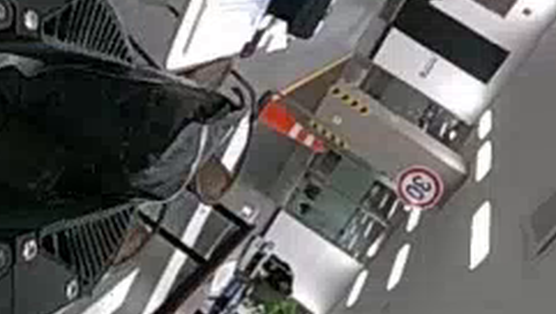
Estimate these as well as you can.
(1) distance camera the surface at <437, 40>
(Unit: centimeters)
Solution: 824.6 centimeters
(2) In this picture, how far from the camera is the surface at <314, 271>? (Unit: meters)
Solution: 9.139 meters
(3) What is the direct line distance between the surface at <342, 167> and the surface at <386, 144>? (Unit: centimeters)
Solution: 127.7 centimeters
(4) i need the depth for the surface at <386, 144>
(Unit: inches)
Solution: 304.6 inches
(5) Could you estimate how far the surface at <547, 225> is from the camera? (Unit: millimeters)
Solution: 3940 millimeters
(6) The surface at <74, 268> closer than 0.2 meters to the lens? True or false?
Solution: true
